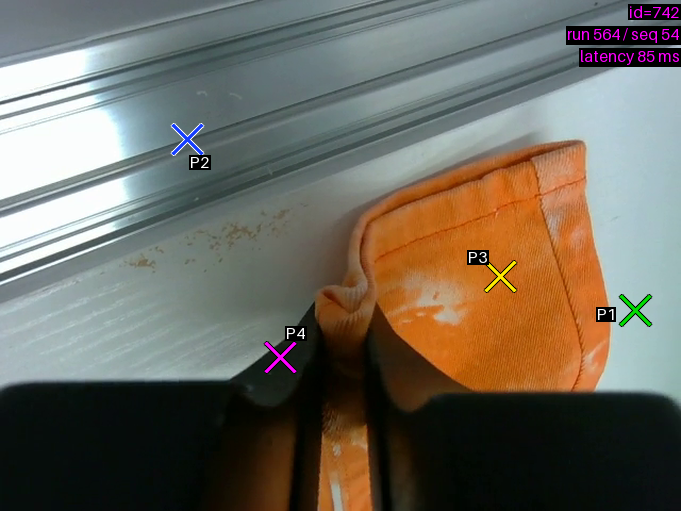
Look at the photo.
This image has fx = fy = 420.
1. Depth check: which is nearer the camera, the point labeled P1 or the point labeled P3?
The point labeled P3.
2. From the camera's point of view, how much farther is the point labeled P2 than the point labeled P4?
30 mm.
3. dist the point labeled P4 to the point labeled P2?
73 mm.
